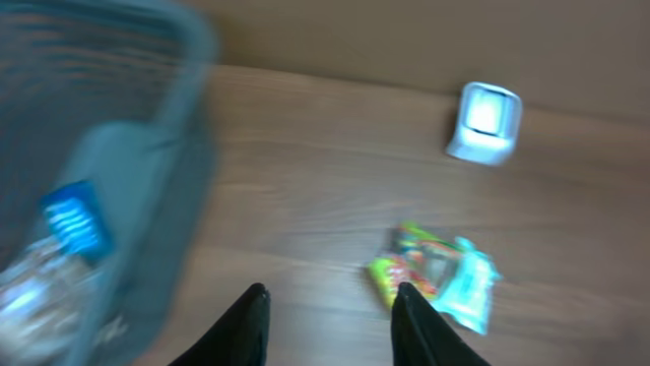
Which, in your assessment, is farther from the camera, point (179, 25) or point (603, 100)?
point (603, 100)

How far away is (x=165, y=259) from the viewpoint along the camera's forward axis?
41.5 centimetres

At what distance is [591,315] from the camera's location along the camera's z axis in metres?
0.554

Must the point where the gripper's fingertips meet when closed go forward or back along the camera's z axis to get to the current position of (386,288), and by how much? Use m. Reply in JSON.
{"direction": "forward", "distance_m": 0.411}

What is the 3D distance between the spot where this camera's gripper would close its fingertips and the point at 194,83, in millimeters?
297

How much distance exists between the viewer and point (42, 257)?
0.480 metres

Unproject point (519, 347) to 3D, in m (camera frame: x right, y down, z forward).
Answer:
(0.311, 0.263, 0.526)

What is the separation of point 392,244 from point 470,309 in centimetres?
15.5

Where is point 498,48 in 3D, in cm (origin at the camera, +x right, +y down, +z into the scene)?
(31.1, -24.6, 59.2)

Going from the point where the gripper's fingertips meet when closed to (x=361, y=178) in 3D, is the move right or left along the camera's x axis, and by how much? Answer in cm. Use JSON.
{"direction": "right", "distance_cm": 6.5}

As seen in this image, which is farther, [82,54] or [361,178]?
[361,178]

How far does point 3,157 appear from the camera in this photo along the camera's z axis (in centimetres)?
42.8

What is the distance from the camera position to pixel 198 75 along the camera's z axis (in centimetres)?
33.1

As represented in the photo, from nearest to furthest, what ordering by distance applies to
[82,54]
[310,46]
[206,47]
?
[206,47]
[82,54]
[310,46]

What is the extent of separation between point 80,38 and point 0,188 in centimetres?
22.5

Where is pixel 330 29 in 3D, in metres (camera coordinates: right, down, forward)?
(0.008, -0.284, 0.606)

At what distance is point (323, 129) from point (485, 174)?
12.90 inches

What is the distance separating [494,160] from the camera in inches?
24.64

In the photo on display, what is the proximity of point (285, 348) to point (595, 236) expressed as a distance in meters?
0.594

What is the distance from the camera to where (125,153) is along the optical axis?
1.841ft

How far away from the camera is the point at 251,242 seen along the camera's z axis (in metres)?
0.553

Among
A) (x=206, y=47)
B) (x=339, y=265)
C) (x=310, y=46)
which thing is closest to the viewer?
(x=206, y=47)

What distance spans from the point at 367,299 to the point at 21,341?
1.570 feet

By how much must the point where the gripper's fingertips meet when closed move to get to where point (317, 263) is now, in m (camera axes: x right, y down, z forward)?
(-0.014, 0.099, 0.454)

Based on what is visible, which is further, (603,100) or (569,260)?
(603,100)

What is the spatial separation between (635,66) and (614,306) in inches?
16.84

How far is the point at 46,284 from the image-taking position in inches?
18.27
